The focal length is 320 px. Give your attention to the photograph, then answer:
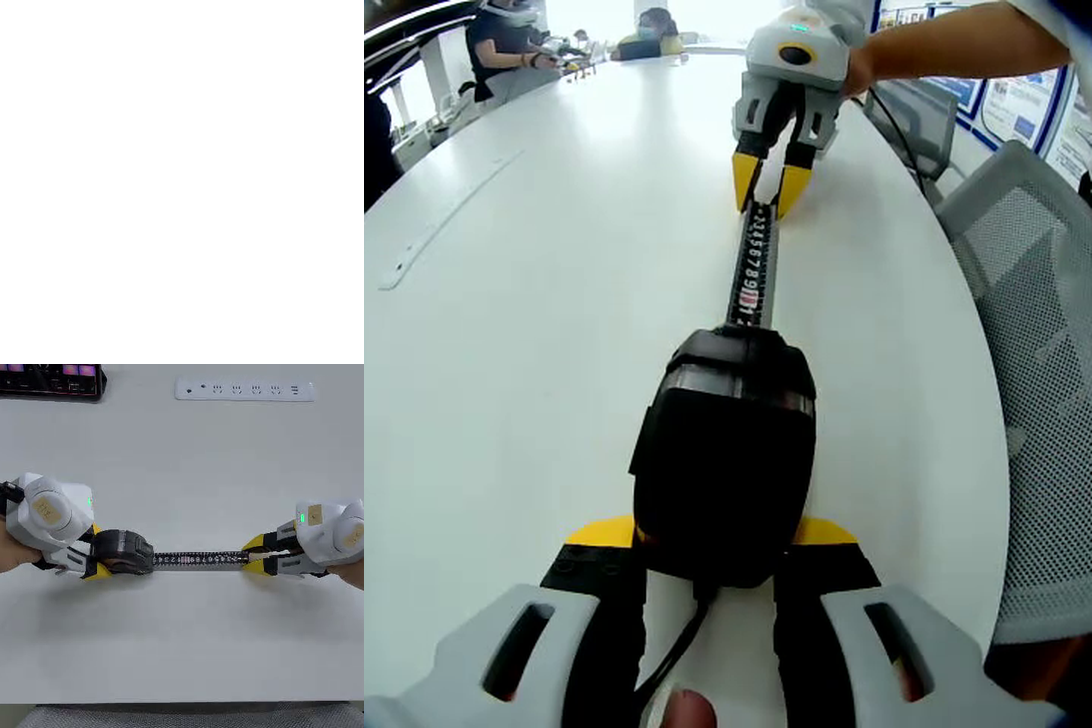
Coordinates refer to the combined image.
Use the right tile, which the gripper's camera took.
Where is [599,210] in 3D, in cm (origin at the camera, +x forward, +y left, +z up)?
(25.2, 11.6, 14.1)

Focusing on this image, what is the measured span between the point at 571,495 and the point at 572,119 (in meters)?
0.639

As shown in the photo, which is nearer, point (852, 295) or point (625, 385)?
point (625, 385)

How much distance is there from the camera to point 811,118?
0.197 meters

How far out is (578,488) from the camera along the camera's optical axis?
145 millimetres

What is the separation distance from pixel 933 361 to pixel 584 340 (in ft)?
0.775

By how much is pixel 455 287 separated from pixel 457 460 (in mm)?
163

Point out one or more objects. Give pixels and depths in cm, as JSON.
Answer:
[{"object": "black tape measure", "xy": [726, 455], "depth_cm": 6.7}]

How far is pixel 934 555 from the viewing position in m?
0.135

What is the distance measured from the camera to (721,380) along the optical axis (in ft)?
0.235

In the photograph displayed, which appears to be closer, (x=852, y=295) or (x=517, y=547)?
(x=517, y=547)

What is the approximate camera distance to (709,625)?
0.110m

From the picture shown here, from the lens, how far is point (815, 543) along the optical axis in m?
0.088

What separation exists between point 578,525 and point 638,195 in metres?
0.275

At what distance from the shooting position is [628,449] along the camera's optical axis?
0.158m

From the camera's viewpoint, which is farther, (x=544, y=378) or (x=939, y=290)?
(x=939, y=290)

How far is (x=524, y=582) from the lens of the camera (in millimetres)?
113

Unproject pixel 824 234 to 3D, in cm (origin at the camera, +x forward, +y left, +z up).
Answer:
(24.8, -8.2, 11.0)
